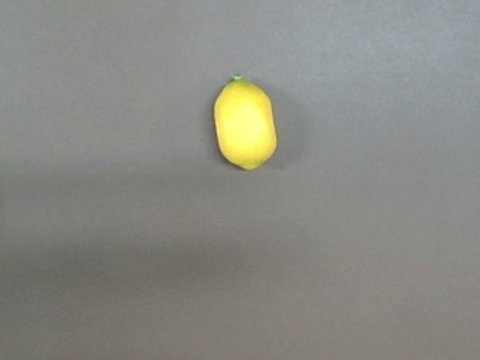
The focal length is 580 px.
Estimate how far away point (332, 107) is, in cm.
60.0
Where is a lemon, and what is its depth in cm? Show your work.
Position in the image: (244, 106)
Endpoints: (237, 75), (251, 169)
Size in pixels = √((251 − 237)² + (169 − 75)²) = 95 px
Actual size ≈ 9.3 cm
Distance from the camera = focal length × actual size / size in pixels = 580 × 9.3 / 95 = 56.8 cm
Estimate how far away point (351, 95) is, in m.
0.60
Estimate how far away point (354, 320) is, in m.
0.63
